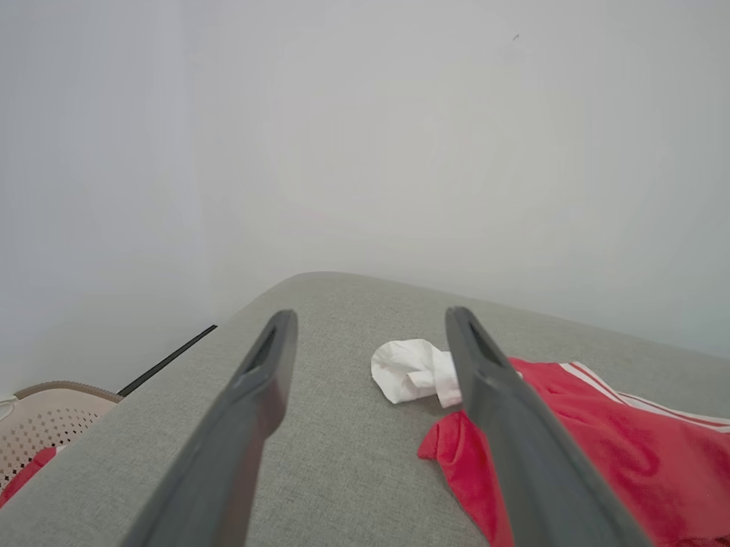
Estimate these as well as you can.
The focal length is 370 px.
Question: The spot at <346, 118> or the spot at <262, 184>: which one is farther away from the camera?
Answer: the spot at <262, 184>

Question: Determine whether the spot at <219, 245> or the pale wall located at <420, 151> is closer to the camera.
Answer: the pale wall located at <420, 151>

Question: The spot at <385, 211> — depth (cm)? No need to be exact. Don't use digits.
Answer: fifty-nine centimetres

